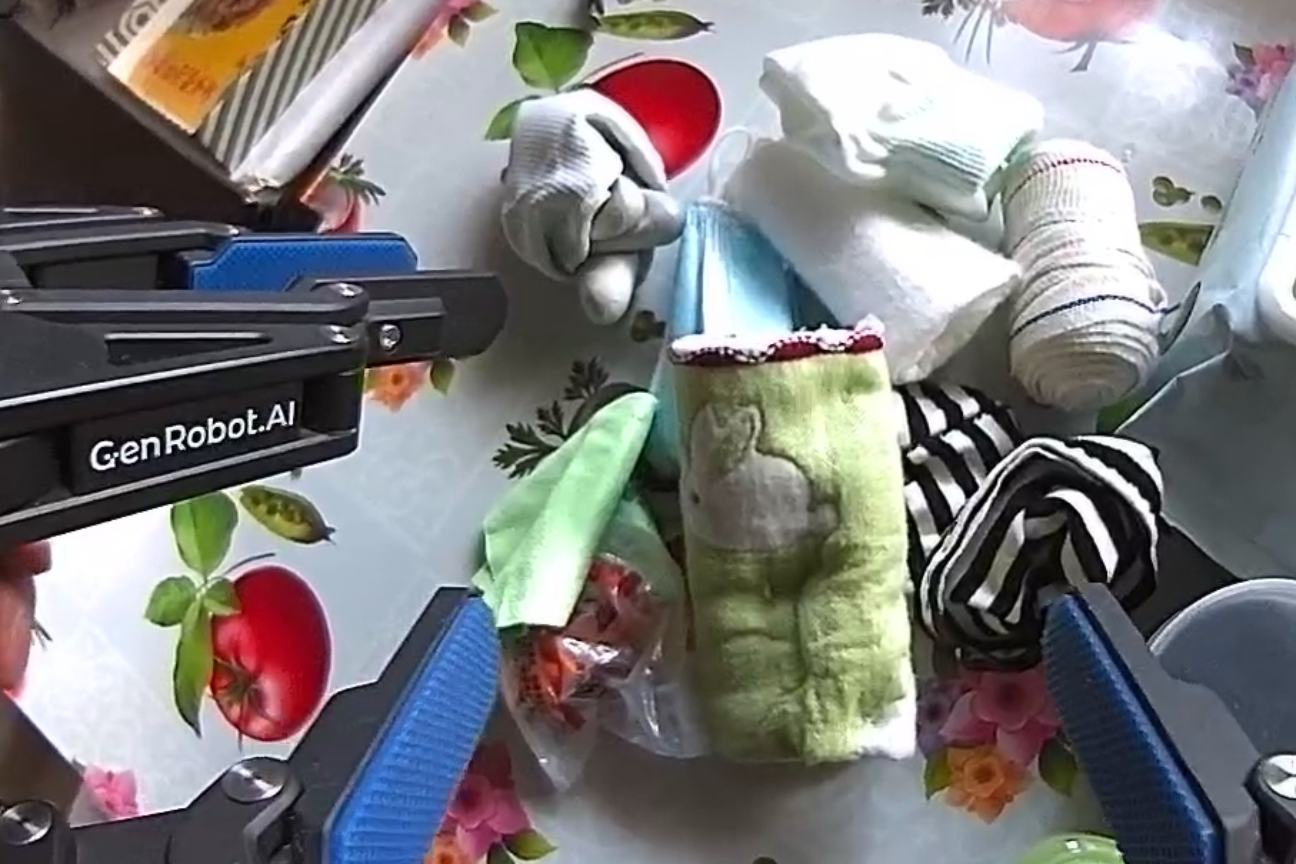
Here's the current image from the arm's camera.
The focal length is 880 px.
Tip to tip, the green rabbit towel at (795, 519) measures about 10.3 cm.
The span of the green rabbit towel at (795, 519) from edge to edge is 5.5 cm.
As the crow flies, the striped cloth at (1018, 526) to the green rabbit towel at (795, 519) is 5.6 cm.
